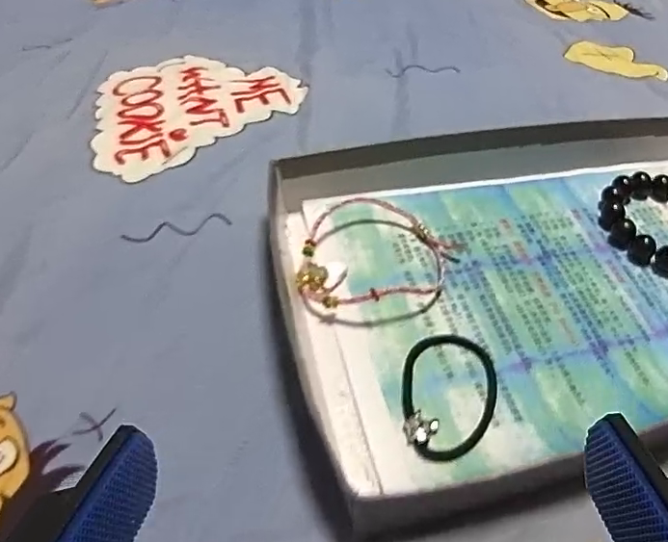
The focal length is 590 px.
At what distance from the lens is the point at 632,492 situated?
0.286 feet

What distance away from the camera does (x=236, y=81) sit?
16.55 inches

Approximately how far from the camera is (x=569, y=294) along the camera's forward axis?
27.6cm

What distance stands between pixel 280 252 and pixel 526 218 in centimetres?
14.1

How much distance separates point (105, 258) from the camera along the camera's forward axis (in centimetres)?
29.2

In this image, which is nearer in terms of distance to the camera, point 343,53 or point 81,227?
point 81,227

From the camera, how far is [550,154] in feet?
1.097

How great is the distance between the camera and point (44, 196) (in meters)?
0.324

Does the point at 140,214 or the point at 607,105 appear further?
the point at 607,105

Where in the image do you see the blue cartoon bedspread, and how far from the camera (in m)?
(5, 174), 0.339 m

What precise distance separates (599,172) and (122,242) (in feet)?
0.938

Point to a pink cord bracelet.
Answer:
(372, 266)

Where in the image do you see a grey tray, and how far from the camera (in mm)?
(284, 257), 269 mm

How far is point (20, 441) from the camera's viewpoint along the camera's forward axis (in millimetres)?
215

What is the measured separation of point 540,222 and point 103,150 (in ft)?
0.884

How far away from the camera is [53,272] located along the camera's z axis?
28.5cm

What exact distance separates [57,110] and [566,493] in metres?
0.402

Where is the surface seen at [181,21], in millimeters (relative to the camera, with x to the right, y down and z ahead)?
(-143, -229, 502)

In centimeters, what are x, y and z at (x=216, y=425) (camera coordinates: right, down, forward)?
(-4.7, 6.1, 22.9)

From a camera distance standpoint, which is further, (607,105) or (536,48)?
(536,48)
